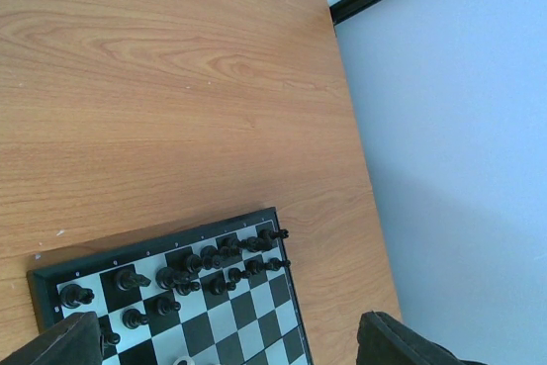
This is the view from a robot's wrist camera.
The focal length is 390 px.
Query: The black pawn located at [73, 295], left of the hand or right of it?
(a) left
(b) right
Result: a
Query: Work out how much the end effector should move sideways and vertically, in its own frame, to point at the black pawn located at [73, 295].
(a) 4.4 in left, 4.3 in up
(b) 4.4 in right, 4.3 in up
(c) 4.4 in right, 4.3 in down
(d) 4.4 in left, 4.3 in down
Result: d
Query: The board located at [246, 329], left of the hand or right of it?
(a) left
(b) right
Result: b
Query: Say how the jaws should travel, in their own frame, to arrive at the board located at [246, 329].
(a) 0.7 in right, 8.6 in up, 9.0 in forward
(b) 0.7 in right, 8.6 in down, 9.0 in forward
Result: b
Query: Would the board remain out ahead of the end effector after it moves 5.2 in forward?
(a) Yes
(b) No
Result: a
